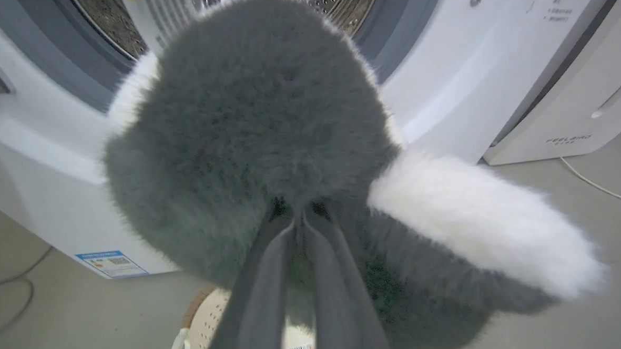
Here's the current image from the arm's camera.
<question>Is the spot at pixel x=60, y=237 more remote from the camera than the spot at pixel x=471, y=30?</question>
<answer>Yes</answer>
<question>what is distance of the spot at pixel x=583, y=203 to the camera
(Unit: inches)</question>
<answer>25.4 in</answer>
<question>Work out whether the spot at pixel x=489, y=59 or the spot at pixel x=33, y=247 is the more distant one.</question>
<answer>The spot at pixel x=33, y=247</answer>
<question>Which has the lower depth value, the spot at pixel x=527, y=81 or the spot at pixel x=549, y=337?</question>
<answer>The spot at pixel x=527, y=81</answer>
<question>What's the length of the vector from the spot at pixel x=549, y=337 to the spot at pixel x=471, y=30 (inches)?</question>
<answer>21.8 in</answer>
